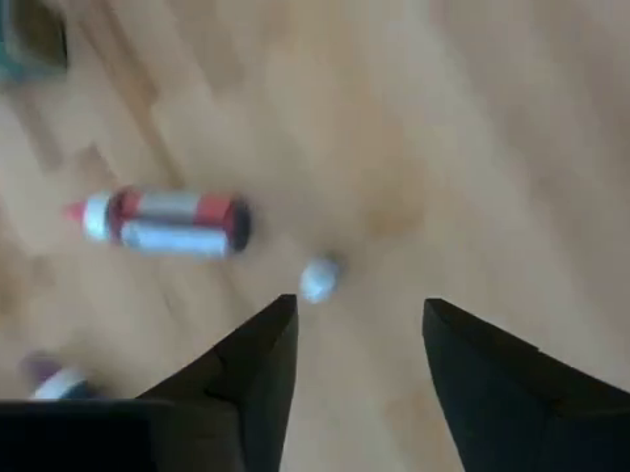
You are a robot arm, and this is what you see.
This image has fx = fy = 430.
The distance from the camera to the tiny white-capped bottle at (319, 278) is 26.1 cm.
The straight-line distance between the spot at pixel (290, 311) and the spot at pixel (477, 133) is 20.2 cm.
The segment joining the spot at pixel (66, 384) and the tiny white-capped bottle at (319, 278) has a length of 19.2 cm.
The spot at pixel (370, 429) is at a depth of 28.0 cm.
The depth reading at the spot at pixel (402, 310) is 26.9 cm.
